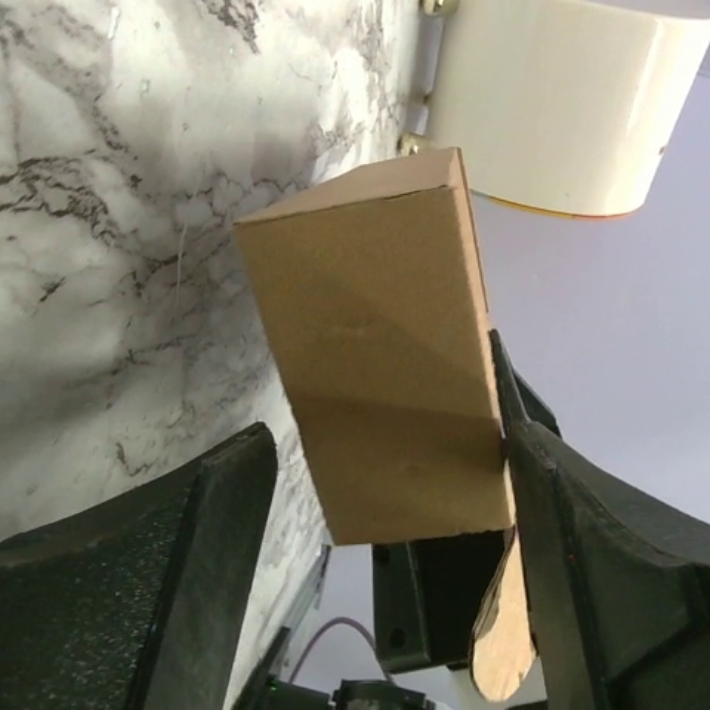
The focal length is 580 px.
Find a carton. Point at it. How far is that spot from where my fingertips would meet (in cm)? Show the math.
Where the fingertips would meet: at (391, 435), depth ≈ 14.9 cm
Carton: at (366, 272), depth ≈ 13.0 cm
Forward = object depth - fingertip depth = 13.0 - 14.9 = -1.9 cm
Right of the fingertips ≈ -0.5 cm
Down from the fingertips ≈ -3.9 cm
Straight-line distance = √(forward² + right² + down²) = √((-1.9)² + (-0.5)² + (-3.9)²) = 4.4 cm
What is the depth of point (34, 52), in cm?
10.1
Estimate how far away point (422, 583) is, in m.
0.24
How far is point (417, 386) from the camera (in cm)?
14.1
